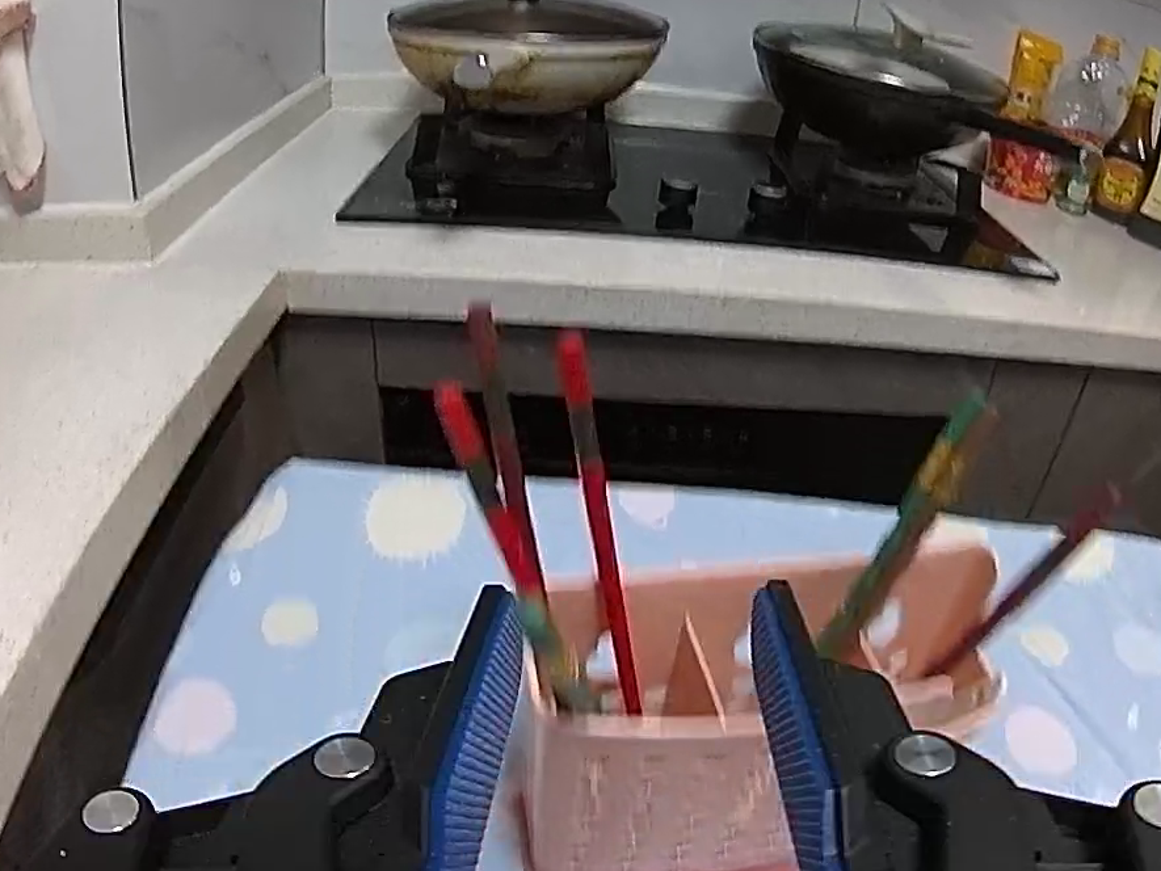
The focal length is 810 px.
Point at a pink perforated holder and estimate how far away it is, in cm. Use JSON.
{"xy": [656, 804], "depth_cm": 24.9}
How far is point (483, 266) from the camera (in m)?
0.669
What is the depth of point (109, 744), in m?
0.349
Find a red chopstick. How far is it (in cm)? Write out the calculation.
Location: (482, 314)
Endpoints: (476, 304), (530, 567)
Span in pixels = sqrt((530 - 476)**2 + (567 - 304)**2) = 268 px
Actual span ~ 8.2 cm
Depth = focal length * actual span / span in pixels = 810 * 8.2 / 268 = 24.8 cm
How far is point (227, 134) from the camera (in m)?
0.784
